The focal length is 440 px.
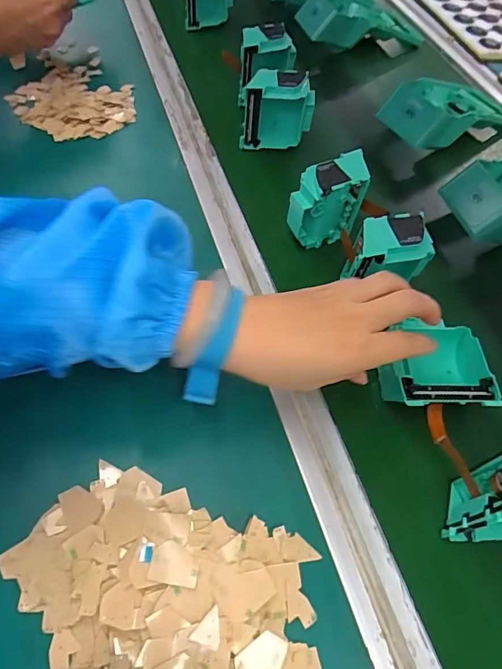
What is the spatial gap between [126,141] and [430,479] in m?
0.462

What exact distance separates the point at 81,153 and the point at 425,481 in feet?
1.543

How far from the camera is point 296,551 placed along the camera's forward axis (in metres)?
0.287

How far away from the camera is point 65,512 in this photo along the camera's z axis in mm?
288

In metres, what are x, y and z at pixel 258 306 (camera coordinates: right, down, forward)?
(0.005, -0.018, 0.276)

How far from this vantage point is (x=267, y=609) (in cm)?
26.5

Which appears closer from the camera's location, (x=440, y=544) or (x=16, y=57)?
(x=440, y=544)

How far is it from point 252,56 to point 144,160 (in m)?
0.180

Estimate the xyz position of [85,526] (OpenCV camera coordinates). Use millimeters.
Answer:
(-105, 121, 283)

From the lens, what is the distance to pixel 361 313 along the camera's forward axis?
0.282 m

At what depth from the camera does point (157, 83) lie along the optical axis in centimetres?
54.4

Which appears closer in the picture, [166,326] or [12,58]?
[166,326]

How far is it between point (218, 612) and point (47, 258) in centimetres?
22.1

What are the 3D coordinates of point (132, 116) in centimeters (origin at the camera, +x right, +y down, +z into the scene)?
(-14.2, -26.1, 51.9)

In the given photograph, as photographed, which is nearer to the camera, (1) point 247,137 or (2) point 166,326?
(2) point 166,326

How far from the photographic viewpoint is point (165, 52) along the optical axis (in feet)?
1.965

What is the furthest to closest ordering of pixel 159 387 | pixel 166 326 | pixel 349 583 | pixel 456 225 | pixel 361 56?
pixel 361 56 → pixel 456 225 → pixel 159 387 → pixel 349 583 → pixel 166 326

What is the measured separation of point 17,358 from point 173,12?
0.673 meters

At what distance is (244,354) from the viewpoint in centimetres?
26.7

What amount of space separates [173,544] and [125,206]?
209 millimetres

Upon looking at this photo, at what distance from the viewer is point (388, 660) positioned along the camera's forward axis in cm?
26.4

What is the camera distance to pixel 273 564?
279mm

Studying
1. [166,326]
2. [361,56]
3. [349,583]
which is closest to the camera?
[166,326]
